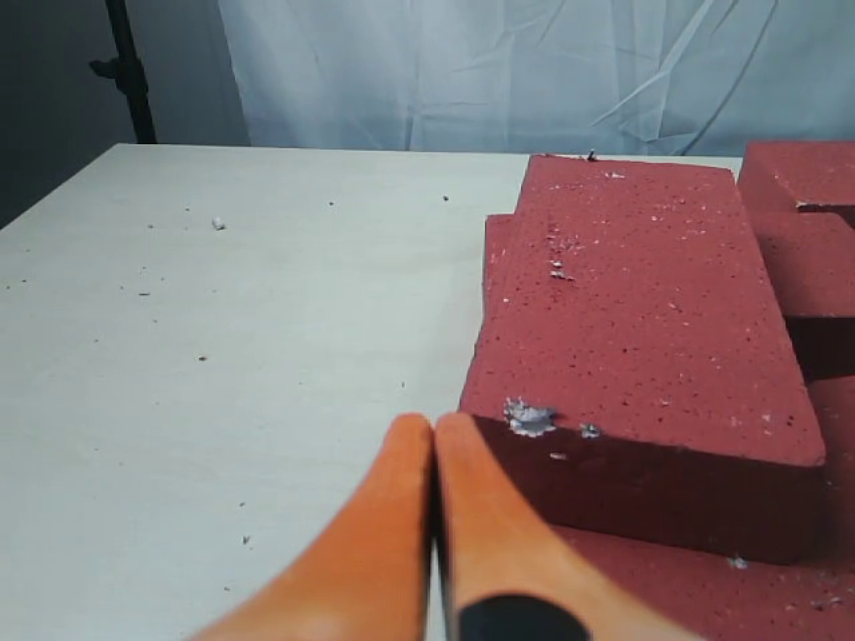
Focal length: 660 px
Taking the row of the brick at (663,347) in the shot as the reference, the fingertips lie below it.
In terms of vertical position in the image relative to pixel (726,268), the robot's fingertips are further down.
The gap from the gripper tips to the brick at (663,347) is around 7 inches.
